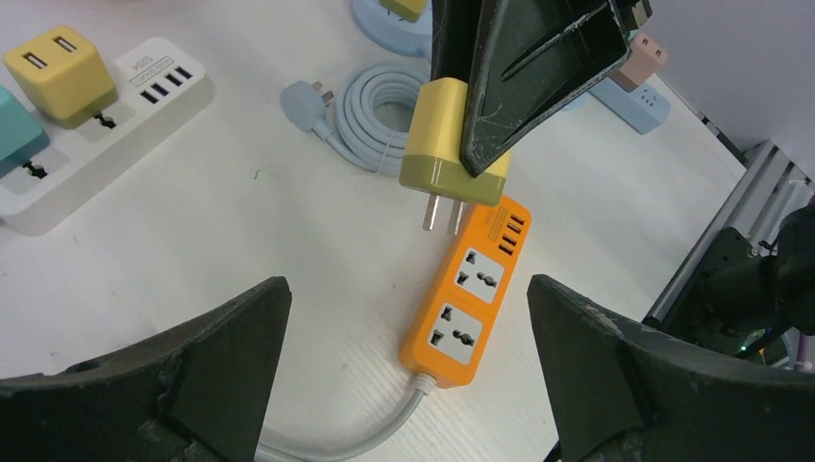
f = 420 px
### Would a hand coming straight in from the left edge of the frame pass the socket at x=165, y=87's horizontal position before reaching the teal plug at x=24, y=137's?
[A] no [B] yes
[A] no

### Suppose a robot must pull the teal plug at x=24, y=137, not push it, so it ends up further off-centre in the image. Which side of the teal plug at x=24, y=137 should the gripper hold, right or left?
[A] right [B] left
[B] left

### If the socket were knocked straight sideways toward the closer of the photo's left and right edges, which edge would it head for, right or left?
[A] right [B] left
[B] left

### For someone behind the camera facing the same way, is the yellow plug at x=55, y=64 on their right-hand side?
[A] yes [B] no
[B] no

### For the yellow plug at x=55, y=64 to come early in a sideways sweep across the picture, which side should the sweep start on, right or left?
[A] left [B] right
[A] left

